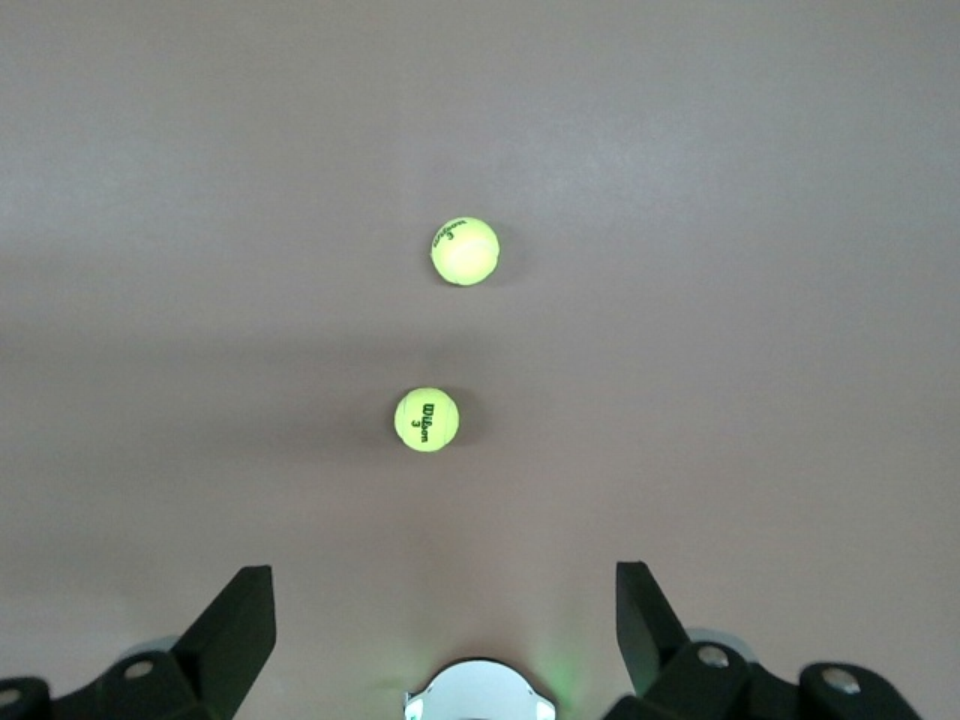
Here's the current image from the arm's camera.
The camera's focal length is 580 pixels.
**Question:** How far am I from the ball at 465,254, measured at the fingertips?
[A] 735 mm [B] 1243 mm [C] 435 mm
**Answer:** C

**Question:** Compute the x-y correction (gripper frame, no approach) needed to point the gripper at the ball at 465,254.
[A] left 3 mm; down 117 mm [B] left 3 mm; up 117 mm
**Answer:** B

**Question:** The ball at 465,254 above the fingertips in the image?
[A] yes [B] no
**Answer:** A

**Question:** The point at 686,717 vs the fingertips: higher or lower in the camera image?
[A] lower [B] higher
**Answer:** A

